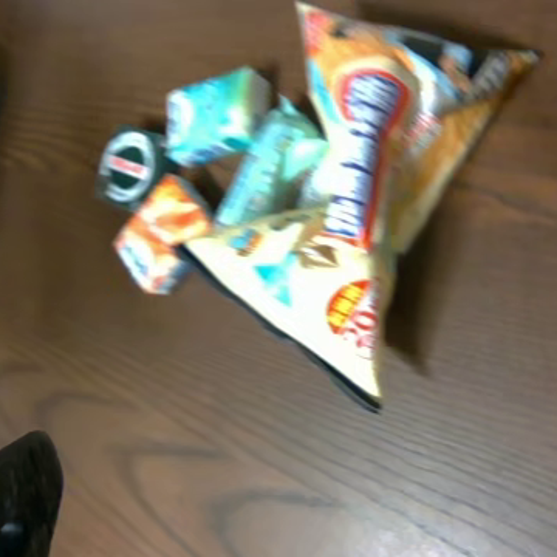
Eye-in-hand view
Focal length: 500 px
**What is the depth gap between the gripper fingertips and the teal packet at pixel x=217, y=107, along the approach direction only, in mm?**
284 millimeters.

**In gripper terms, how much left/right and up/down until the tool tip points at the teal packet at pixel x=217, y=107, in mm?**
Left 58 millimeters, then up 34 millimeters.

